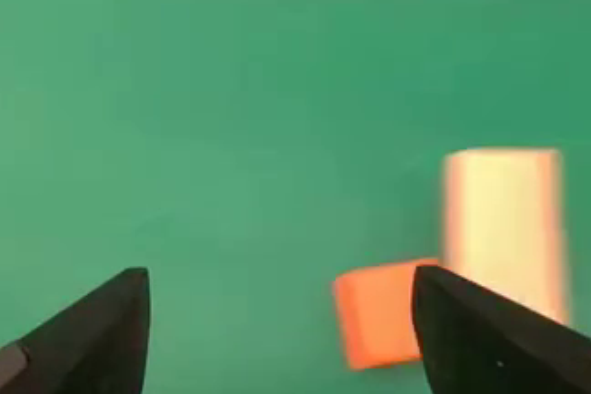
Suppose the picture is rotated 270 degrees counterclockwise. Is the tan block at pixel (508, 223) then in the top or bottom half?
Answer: bottom
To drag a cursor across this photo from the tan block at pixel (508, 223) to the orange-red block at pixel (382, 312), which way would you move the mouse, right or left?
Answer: left
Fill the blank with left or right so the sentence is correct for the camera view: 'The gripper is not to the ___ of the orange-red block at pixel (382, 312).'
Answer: right
